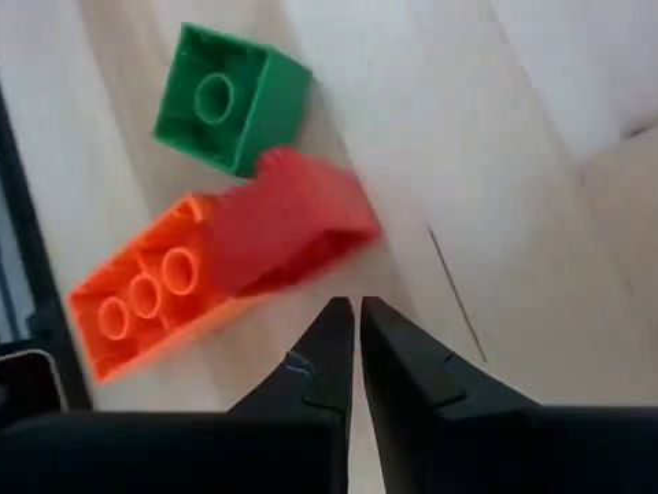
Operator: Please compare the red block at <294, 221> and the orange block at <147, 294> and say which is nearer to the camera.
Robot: The red block, I think.
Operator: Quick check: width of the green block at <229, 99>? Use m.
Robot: Roughly 0.038 m.
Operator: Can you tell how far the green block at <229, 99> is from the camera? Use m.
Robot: Looks like 0.123 m.
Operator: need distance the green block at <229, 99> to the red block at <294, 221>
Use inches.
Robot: ~1.7 in
